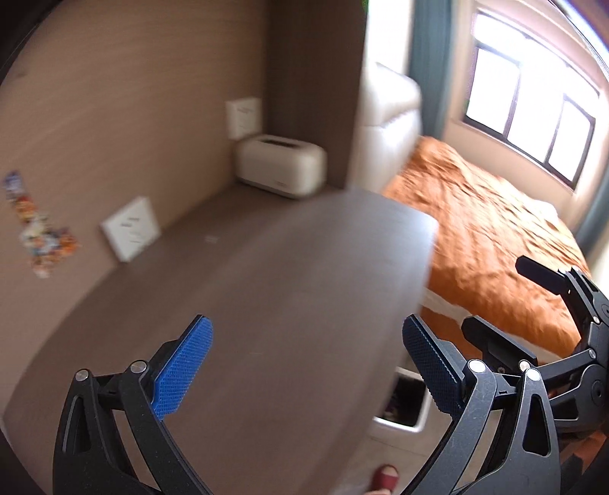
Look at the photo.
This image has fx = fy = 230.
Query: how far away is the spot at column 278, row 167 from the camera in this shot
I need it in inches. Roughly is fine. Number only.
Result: 17
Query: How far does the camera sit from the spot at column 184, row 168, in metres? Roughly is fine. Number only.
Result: 0.37
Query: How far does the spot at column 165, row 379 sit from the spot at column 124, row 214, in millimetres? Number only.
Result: 341
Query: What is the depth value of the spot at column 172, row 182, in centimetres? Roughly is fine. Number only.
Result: 36
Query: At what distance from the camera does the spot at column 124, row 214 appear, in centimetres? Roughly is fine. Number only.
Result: 29
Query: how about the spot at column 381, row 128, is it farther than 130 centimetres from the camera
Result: no
